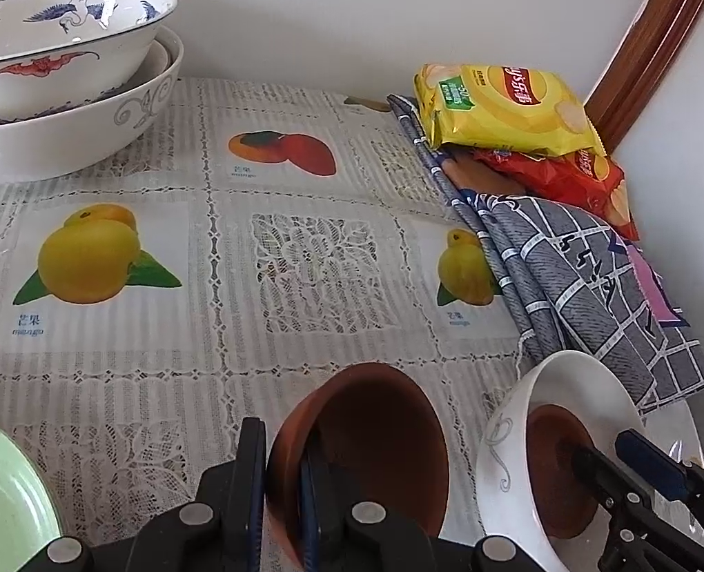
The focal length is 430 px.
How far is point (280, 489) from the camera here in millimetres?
92

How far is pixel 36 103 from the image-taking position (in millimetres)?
163

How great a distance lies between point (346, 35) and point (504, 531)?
0.426 meters

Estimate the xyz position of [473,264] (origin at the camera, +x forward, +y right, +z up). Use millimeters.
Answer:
(306, 90, 17)

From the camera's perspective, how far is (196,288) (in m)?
0.209

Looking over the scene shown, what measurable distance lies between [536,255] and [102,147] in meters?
0.280

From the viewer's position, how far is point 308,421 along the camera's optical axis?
10.1cm

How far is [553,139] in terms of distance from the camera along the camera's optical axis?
1.155 ft

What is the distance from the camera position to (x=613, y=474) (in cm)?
16.1

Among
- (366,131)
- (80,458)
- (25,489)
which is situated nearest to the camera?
(25,489)

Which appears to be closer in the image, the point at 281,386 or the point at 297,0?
the point at 281,386

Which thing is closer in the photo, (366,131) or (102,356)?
(102,356)

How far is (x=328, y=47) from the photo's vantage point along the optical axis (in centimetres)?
38.2

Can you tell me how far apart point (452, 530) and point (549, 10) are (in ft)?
1.819

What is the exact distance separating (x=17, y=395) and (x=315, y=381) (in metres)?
0.143

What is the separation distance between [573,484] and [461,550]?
15.6 cm

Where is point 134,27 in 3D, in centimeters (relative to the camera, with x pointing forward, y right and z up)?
(17.1, -10.5, 14.0)

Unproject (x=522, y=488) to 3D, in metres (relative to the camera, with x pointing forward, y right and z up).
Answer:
(0.145, 0.071, -0.077)

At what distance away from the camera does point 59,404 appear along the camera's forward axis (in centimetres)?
14.7

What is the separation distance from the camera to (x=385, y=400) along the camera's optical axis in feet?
0.424

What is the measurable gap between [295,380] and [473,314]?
0.137 metres

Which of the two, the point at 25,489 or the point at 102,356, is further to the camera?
the point at 102,356

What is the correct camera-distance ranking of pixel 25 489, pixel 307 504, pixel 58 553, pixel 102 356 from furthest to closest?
pixel 102 356 → pixel 25 489 → pixel 307 504 → pixel 58 553
